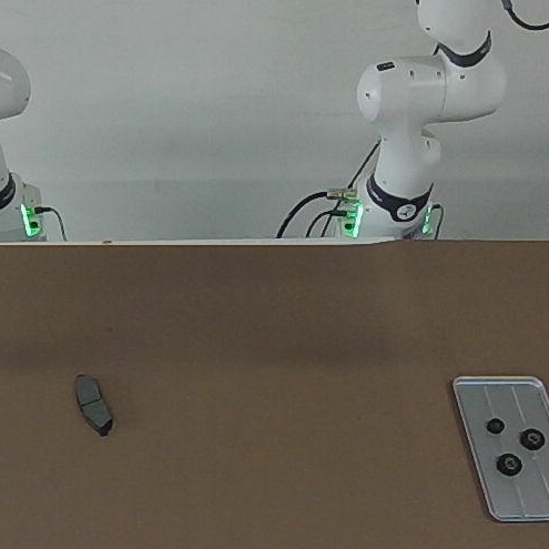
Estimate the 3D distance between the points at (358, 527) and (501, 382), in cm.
35.4
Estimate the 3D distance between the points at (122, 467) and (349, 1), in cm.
120.2
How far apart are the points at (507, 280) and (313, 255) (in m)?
0.343
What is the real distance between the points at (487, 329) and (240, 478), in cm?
50.5
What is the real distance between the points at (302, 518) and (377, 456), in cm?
15.4
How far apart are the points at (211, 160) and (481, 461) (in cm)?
118.3
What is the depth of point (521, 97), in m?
1.744
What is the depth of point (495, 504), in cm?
94.6
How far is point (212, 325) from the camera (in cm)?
113.7
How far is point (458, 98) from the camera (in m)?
1.123
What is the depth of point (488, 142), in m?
1.847
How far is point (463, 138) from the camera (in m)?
1.839
